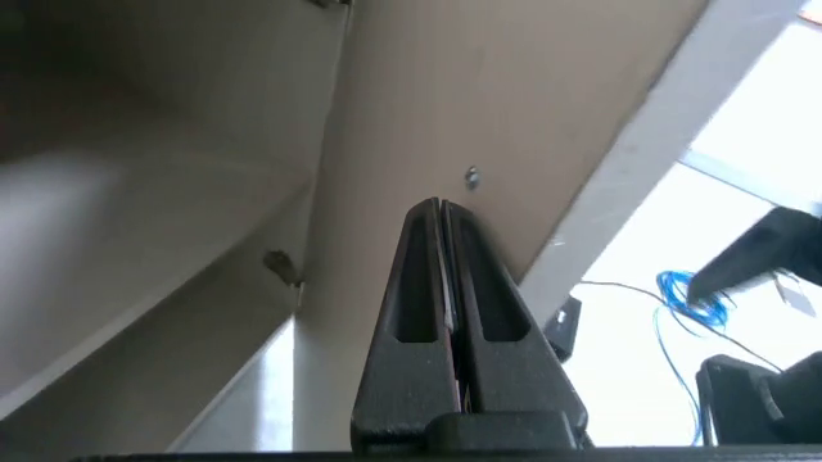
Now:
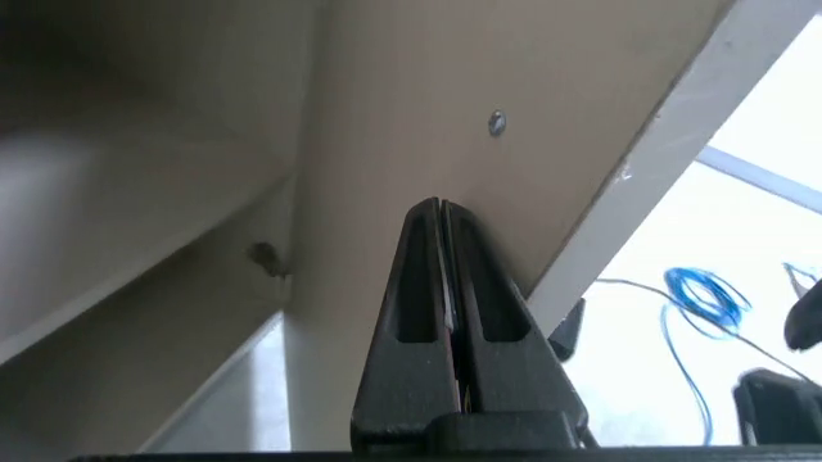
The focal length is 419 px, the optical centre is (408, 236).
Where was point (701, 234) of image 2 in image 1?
[689, 237]
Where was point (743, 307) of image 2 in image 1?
[729, 307]
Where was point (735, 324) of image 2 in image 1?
[722, 323]
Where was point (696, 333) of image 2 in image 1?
[686, 333]
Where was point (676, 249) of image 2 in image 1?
[663, 252]
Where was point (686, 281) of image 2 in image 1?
[676, 284]
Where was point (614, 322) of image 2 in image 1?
[608, 324]
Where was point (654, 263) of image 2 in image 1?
[644, 266]
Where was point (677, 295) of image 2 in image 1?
[668, 297]
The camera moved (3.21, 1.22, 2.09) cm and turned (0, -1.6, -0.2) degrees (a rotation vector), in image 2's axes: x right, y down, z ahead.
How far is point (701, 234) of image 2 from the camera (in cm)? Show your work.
Match in image 1: (689, 237)
Lens distortion: small
Without the rotation = (689, 237) rotated by (0, 1.6, 0.2) degrees = (706, 238)
Shift in x = 706 − 701 = 5 px, too small to triangulate
Depth ≈ 143.8 cm
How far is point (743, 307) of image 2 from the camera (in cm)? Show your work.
Match in image 1: (729, 307)
Lens distortion: small
Without the rotation = (729, 307) rotated by (0, 1.6, 0.2) degrees = (748, 310)
Shift in x = 748 − 743 = 5 px, too small to triangulate
Depth ≈ 122.6 cm
